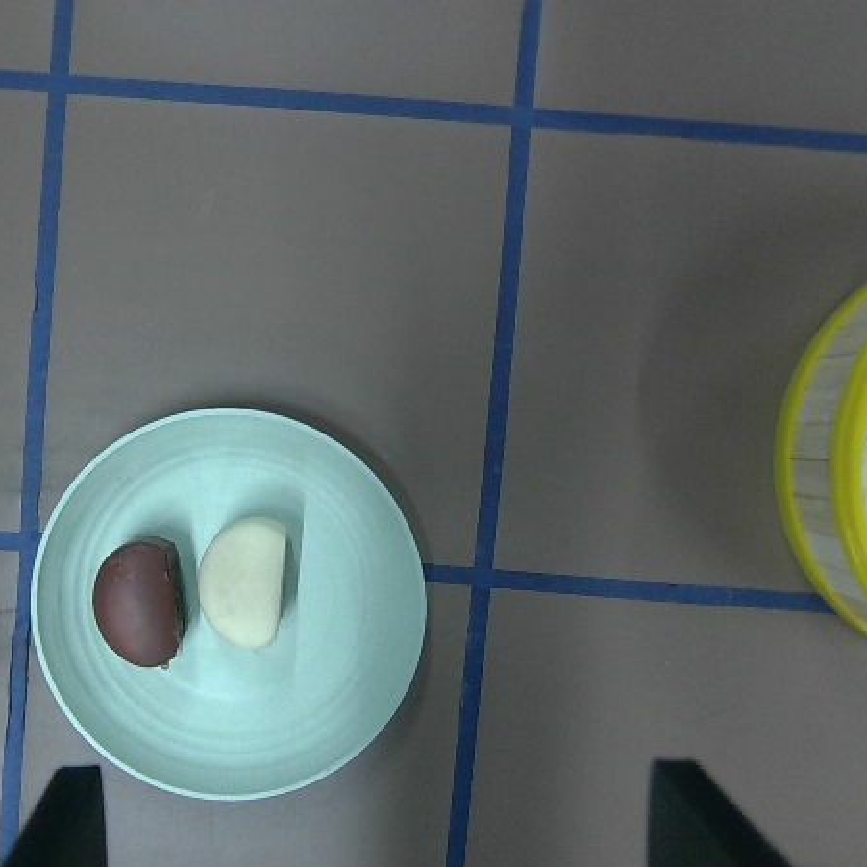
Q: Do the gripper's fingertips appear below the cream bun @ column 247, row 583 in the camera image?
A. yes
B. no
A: A.
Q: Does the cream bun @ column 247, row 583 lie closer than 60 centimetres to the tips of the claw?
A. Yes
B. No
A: A.
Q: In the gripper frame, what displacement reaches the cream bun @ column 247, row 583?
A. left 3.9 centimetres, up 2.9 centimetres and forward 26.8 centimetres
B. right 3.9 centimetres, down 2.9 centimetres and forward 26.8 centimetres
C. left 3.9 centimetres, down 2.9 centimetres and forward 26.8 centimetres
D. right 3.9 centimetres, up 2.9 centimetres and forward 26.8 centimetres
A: C.
